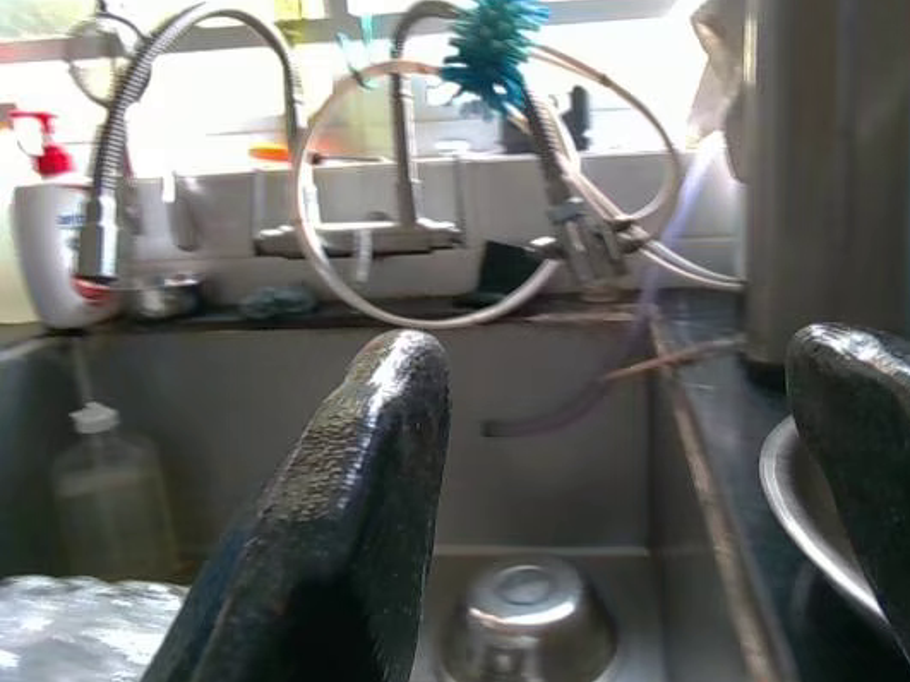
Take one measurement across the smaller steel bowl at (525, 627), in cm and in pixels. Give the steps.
Actual size ≈ 12.0 cm
Opposite edges: (449, 627), (610, 627)
Size in the image = 610 - 449 = 161 px
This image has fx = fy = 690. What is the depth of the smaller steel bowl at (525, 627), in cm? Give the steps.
Depth = focal length · actual size / size in the image = 690 · 12.0 / 161 = 51.4 cm
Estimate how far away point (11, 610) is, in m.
0.178
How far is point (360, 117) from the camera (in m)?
0.622
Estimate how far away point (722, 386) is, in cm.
38.2
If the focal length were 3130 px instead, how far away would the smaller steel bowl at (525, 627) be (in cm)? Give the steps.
Depth = focal length · actual size / size in the image = 3130 · 12.0 / 161 = 233.3 cm
